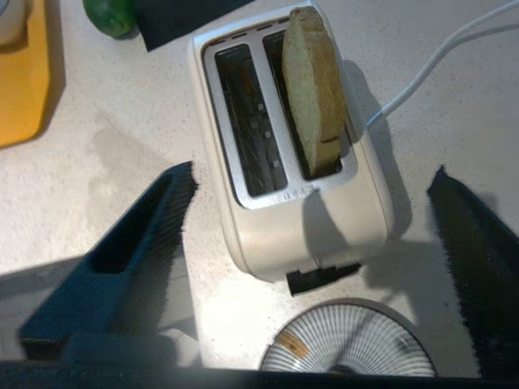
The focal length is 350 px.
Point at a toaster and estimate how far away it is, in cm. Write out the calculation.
Location: (305, 223)
Opposite edges: (209, 167), (363, 122)
Span in the image = sqrt((363 - 209)^2 + (167 - 122)^2) = 160 px
Real span ≈ 12.1 cm
Depth = focal length * real span / span in the image = 350 * 12.1 / 160 = 26.5 cm
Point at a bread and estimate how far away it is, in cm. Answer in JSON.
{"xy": [310, 65], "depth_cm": 20.3}
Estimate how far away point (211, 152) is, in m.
0.269
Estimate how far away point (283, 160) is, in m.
0.264
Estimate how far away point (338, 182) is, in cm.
25.2
